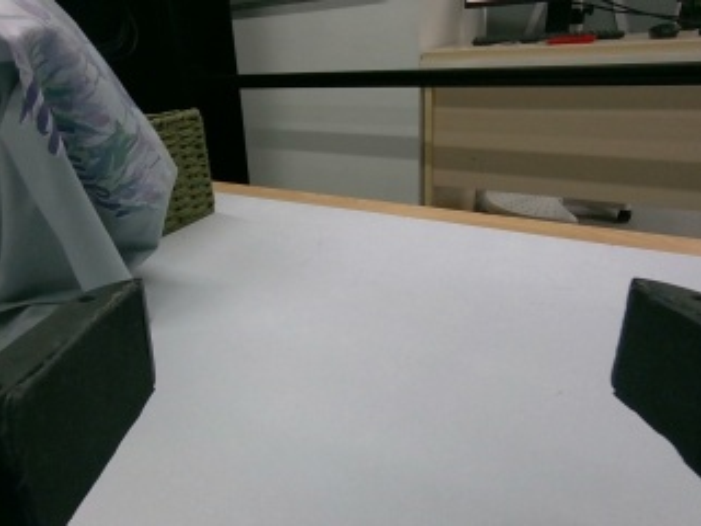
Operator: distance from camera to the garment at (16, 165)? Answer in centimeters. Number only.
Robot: 28.8
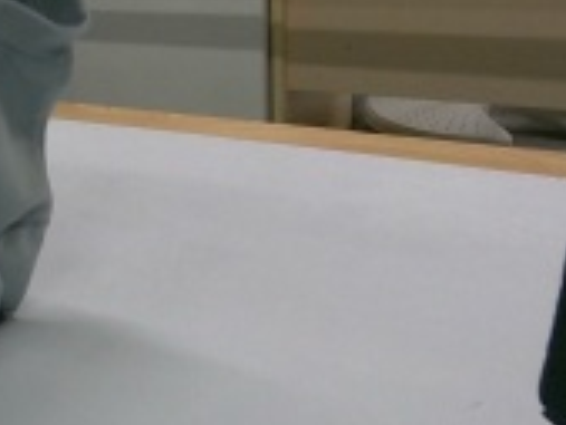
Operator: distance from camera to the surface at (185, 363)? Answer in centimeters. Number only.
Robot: 29.0
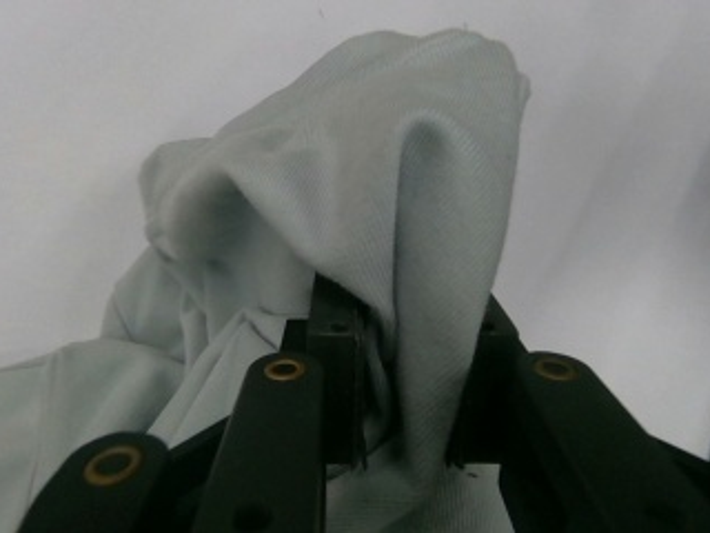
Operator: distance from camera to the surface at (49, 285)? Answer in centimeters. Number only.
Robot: 20.3
